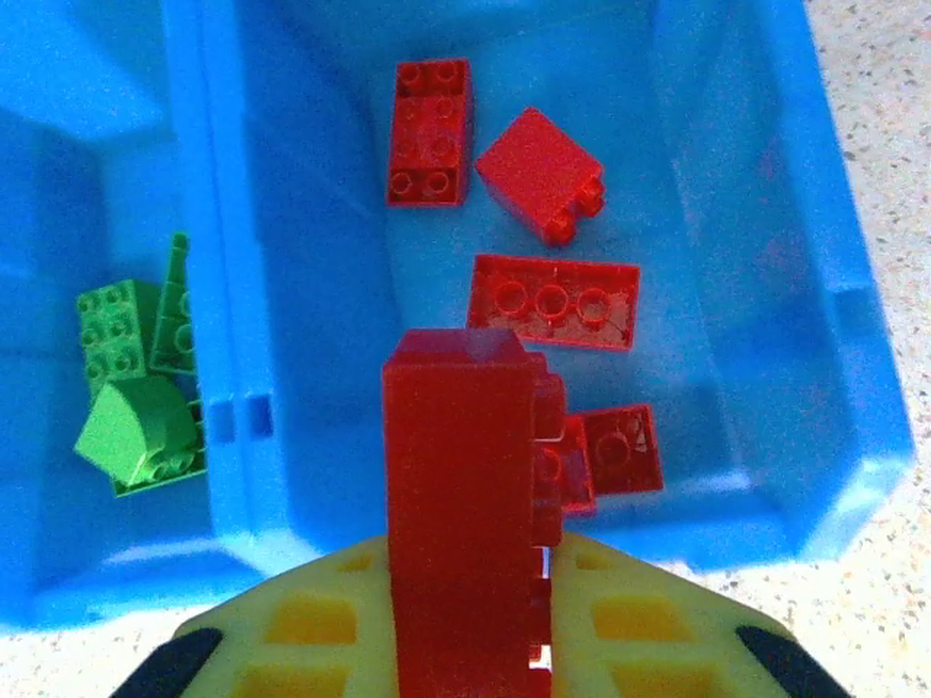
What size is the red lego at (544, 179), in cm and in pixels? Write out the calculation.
Physical size ≈ 4.7 cm
Edges: (497, 138), (587, 216)
Apparent size = √((587 - 497)² + (216 - 138)²) = 119 px
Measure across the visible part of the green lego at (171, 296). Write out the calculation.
Physical size ≈ 5.8 cm
Edges: (171, 243), (171, 371)
Apparent size = 371 - 243 = 128 px
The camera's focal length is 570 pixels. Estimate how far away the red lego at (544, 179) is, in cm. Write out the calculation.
Distance = focal length · physical size / apparent size = 570 · 4.7 / 119 = 22.5 cm
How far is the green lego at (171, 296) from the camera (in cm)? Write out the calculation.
Distance = focal length · physical size / apparent size = 570 · 5.8 / 128 = 25.8 cm
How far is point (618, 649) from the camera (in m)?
0.062
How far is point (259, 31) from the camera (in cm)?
17.5
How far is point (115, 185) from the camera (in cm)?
29.3
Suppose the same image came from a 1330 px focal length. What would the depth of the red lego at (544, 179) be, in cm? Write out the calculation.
Distance = focal length · physical size / apparent size = 1330 · 4.7 / 119 = 52.5 cm
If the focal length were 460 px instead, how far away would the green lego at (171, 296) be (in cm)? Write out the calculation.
Distance = focal length · physical size / apparent size = 460 · 5.8 / 128 = 20.8 cm
